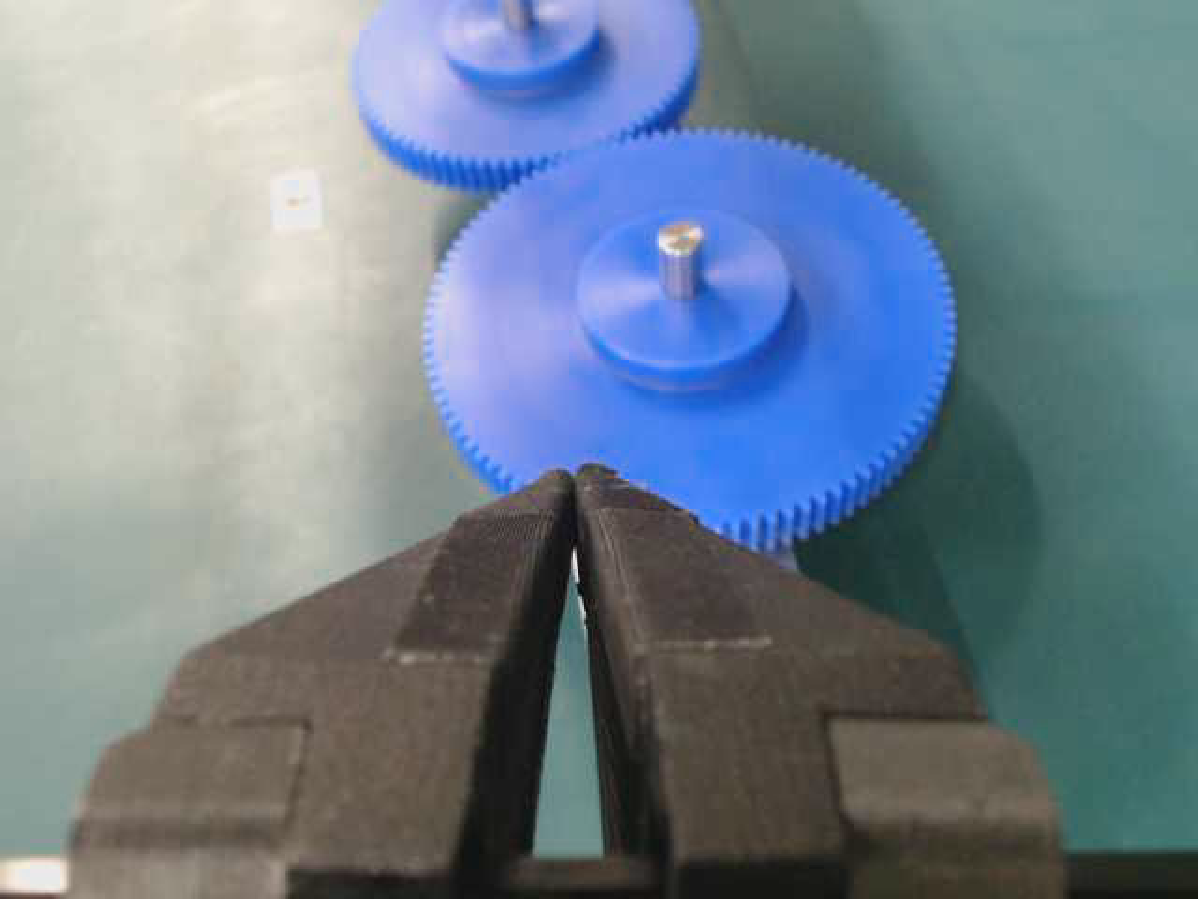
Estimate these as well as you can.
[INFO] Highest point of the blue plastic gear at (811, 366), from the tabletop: 63 mm.
